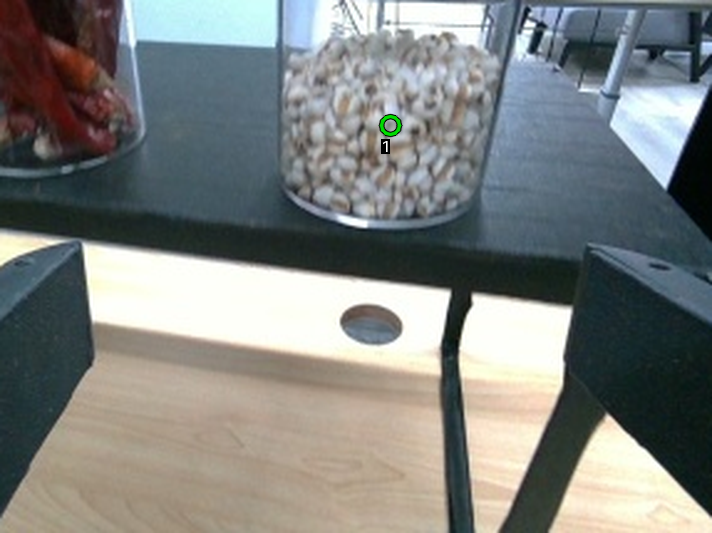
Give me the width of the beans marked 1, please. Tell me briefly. The physical width of the beans marked 1 comes out to 5.3 centimetres.
